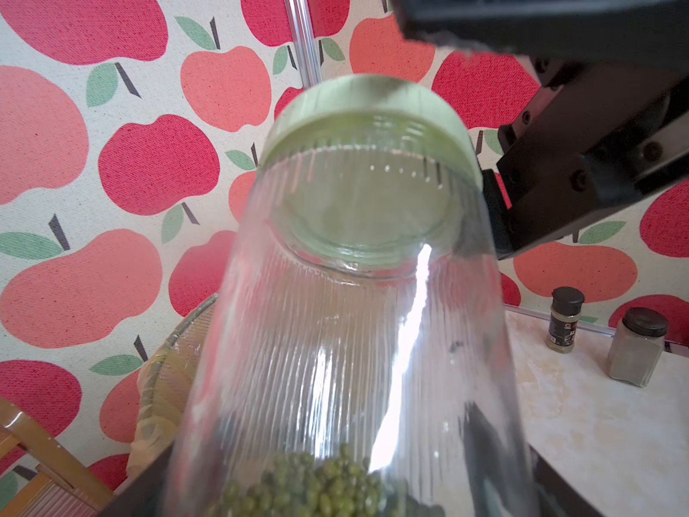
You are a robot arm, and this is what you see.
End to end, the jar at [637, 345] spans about 0.110 m.
